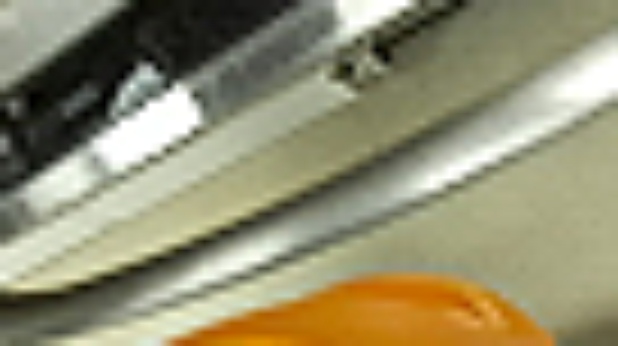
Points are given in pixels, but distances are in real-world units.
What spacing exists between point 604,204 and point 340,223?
61.2cm

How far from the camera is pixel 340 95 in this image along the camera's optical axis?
1.008 m

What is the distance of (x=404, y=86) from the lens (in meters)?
1.099

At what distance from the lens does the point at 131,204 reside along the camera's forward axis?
125.9cm

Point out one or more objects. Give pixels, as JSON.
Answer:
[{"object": "long bar handle", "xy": [458, 150]}]

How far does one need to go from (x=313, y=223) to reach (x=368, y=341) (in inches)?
9.77

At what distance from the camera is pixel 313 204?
36.5cm

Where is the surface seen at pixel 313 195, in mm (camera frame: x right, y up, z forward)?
(3, -10, 366)

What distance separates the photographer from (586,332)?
865 millimetres

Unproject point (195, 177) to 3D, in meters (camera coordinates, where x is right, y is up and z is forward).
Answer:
(-0.150, -0.006, 1.187)

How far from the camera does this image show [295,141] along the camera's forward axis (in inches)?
47.64

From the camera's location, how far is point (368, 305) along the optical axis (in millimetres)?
133

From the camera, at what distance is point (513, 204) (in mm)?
955
